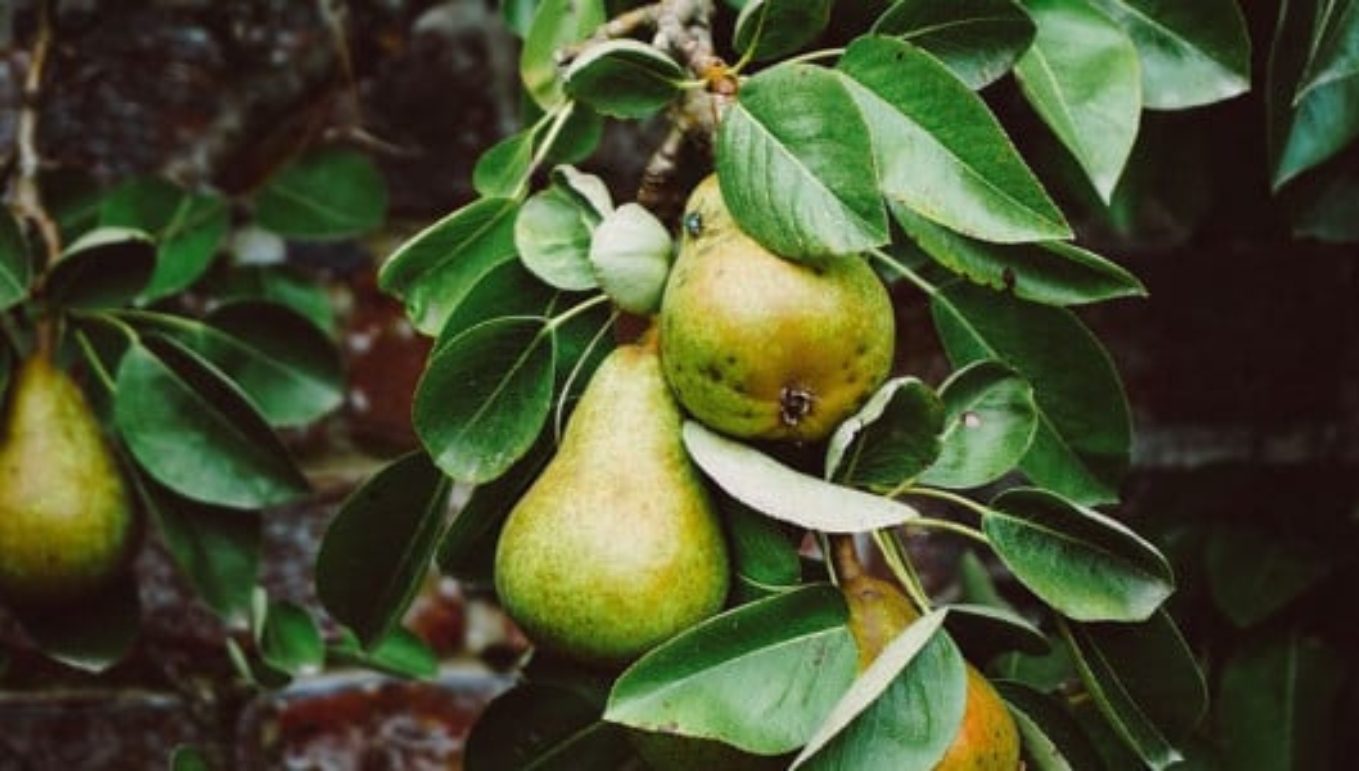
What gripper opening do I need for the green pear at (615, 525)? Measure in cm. 5.7
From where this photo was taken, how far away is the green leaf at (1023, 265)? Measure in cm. 68.7
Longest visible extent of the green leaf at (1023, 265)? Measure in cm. 7.4
